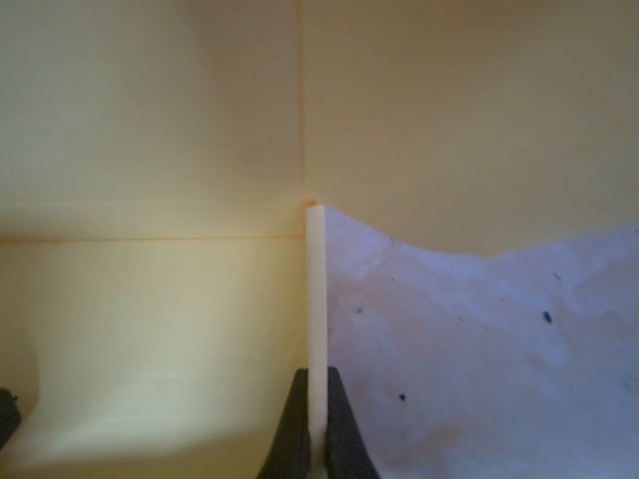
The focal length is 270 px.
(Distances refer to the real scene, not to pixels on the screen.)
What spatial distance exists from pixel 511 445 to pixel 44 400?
18.3 cm

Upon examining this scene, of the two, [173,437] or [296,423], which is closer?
[296,423]

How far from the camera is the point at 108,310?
119 millimetres

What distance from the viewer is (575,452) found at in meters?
0.091

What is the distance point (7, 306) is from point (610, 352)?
0.789 ft

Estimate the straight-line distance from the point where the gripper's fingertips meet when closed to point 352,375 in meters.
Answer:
0.022

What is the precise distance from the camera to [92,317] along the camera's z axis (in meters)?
0.118

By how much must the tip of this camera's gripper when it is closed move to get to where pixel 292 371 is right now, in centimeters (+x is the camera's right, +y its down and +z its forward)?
(-0.7, 0.1, 1.3)

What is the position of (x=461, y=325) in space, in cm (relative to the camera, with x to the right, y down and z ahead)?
(5.3, 3.0, 10.4)

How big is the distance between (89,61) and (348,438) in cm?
8.6

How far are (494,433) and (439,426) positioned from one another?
0.058 ft

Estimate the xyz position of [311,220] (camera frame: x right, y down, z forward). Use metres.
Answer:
(-0.002, -0.005, 0.079)

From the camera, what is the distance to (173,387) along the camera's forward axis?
111 mm

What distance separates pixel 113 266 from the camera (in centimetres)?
12.3

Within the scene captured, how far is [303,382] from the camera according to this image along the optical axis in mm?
84

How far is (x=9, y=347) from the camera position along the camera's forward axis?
11.6cm

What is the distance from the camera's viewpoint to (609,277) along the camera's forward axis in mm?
97

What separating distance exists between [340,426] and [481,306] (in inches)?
2.71

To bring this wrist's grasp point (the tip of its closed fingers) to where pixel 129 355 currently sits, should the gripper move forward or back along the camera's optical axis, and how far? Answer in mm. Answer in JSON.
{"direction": "forward", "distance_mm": 19}

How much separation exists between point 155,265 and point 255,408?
7.4 centimetres

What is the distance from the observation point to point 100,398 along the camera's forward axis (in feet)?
0.366

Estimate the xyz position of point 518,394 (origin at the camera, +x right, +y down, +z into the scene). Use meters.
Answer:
(0.069, 0.050, 0.097)

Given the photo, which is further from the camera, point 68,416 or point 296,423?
point 68,416

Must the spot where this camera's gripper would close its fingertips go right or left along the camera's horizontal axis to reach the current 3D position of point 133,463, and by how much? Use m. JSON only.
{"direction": "left", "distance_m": 0.070}
